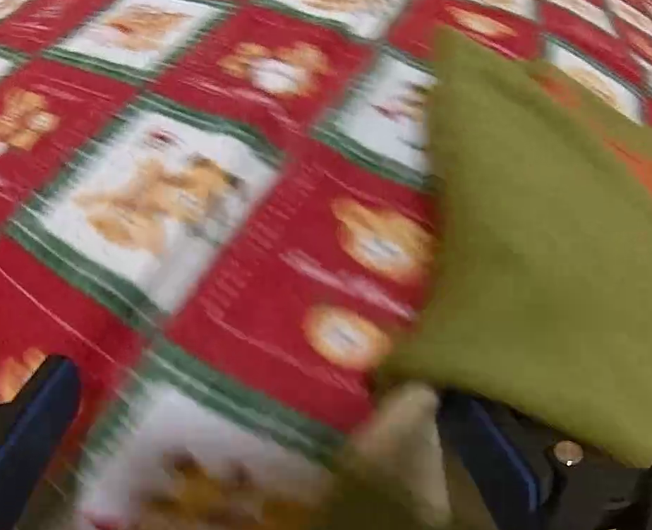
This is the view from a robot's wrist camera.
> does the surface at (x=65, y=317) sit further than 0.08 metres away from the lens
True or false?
true
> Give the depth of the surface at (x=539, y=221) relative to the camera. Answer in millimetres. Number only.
123
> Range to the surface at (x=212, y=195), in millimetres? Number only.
151
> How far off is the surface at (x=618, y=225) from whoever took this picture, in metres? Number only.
0.131
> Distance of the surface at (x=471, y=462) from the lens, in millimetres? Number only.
89
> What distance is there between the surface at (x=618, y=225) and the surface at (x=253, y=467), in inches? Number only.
5.6
